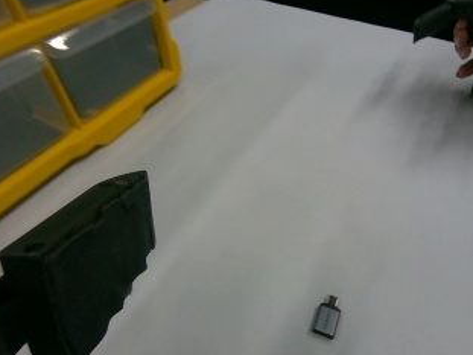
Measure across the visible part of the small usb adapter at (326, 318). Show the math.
Actual size ≈ 2.8 cm
Endpoints: (321, 336), (334, 295)
Size in pixels = √((334 - 321)² + (336 - 295)²) = 43 px
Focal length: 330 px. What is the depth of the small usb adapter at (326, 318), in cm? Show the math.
Depth = focal length × actual size / size in pixels = 330 × 2.8 / 43 = 21.5 cm
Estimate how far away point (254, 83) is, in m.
0.407
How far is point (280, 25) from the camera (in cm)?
52.0
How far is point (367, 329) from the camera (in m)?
0.215
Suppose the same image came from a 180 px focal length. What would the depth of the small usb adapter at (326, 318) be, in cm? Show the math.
Depth = focal length × actual size / size in pixels = 180 × 2.8 / 43 = 11.7 cm
